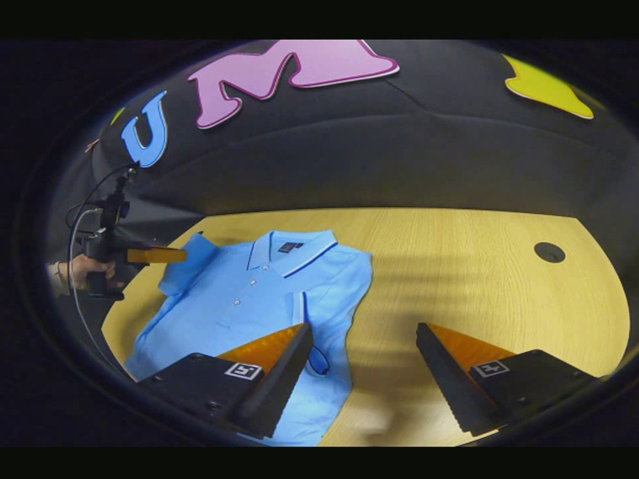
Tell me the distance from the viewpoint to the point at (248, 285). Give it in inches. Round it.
13 in, roughly.
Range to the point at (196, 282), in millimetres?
Maybe 399 mm.
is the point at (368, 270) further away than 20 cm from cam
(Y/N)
Y
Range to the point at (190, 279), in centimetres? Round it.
The depth is 40 cm.
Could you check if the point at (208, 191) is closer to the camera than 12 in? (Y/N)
N
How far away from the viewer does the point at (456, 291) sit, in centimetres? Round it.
21 cm, roughly.
